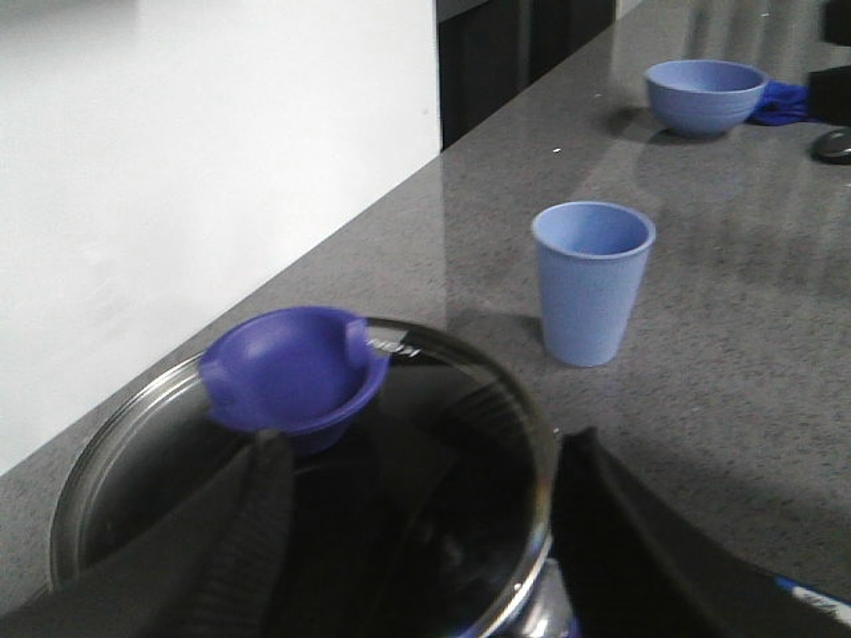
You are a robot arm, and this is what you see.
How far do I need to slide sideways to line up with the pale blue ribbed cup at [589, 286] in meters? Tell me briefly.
0.115 m right to line up with the pale blue ribbed cup at [589, 286].
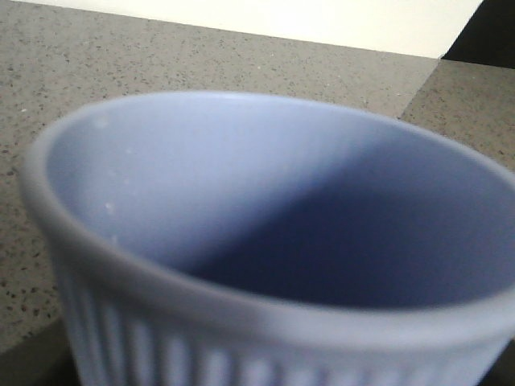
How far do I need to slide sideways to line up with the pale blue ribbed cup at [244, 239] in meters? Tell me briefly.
0.006 m left to line up with the pale blue ribbed cup at [244, 239].
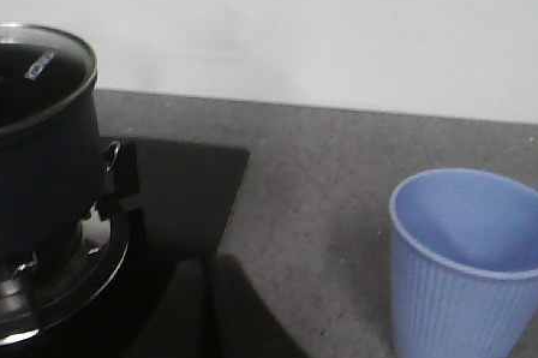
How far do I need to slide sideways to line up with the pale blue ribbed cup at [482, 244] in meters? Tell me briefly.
0.153 m right to line up with the pale blue ribbed cup at [482, 244].
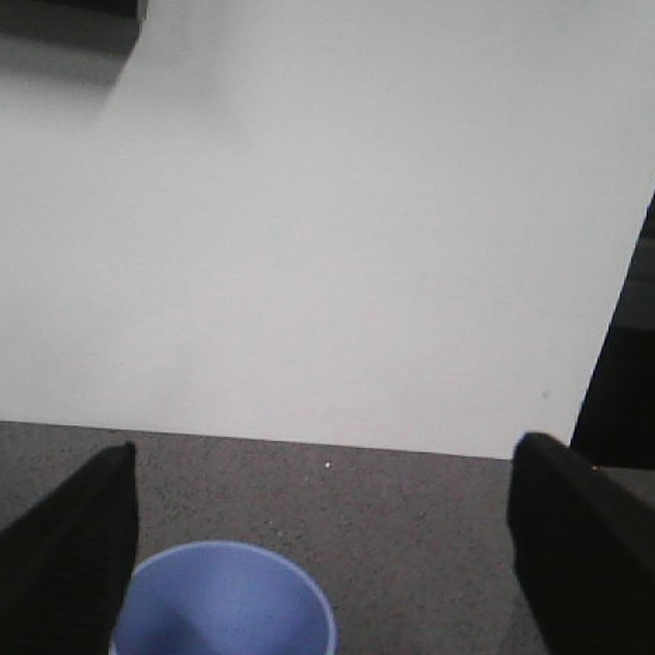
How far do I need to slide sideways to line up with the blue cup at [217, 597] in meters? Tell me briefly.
0.045 m left to line up with the blue cup at [217, 597].
